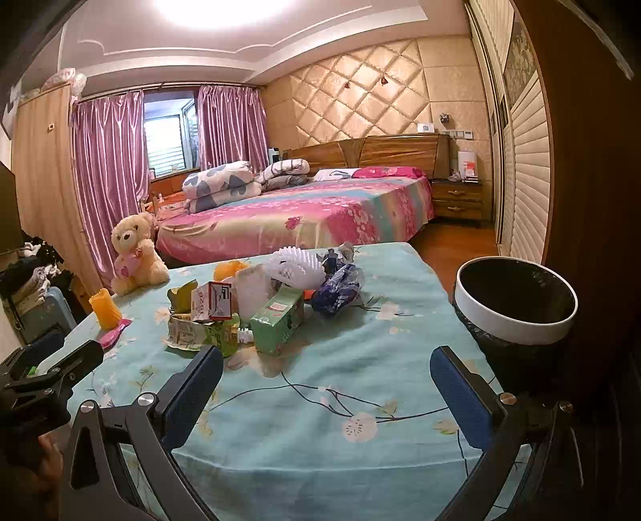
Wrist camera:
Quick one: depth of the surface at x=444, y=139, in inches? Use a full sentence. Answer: Looking through the camera, the surface at x=444, y=139 is about 77.1 in away.
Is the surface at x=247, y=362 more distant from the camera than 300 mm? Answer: no
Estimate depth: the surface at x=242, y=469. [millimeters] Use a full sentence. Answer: The surface at x=242, y=469 lies at roughly 138 mm from the camera.
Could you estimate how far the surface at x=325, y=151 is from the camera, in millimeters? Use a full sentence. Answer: The camera sees the surface at x=325, y=151 at a depth of 2723 mm.
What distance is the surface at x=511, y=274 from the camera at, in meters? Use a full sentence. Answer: From the viewpoint of this photo, the surface at x=511, y=274 is 0.337 m away.
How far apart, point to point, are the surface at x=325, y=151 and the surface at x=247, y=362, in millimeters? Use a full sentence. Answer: The actual distance between the surface at x=325, y=151 and the surface at x=247, y=362 is close to 2946 mm.
